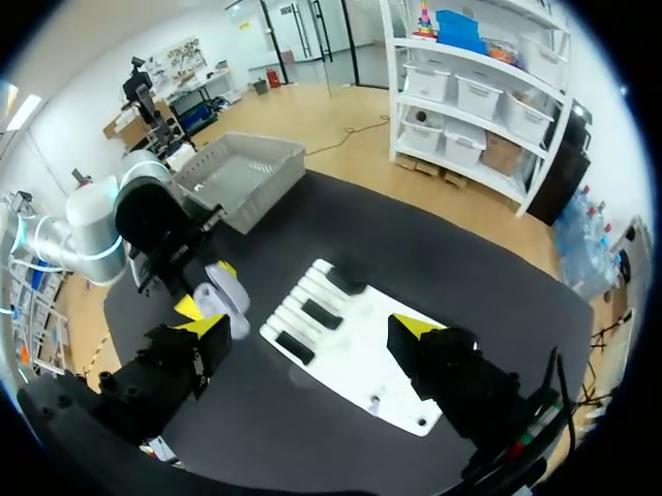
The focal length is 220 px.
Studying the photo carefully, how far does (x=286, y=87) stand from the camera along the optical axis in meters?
3.37

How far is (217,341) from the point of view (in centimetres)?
8.6

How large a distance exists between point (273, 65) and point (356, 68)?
171.8 centimetres

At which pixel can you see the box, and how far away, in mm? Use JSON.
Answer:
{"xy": [243, 171], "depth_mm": 578}

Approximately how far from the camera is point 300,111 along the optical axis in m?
2.51

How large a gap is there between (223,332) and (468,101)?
151.4 centimetres

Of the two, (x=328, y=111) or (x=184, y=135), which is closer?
(x=328, y=111)

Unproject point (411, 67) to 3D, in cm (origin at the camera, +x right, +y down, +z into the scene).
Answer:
(57.0, -106.4, 92.8)

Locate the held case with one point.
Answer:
[226, 300]

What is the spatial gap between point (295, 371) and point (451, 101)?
161.7 cm

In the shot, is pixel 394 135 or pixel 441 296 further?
pixel 394 135

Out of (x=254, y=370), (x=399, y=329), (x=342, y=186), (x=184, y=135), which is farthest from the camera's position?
(x=184, y=135)

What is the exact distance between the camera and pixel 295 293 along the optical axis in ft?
1.11

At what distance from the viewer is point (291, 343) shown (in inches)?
10.77

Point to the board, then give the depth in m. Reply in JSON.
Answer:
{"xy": [357, 373], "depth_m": 0.255}

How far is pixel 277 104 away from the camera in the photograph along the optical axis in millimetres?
2814

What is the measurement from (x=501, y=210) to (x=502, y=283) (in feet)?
4.59

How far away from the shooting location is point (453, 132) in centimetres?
112.6

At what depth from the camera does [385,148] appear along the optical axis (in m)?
1.75

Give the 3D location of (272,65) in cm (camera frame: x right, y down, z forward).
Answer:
(-88.4, -344.1, 318.4)
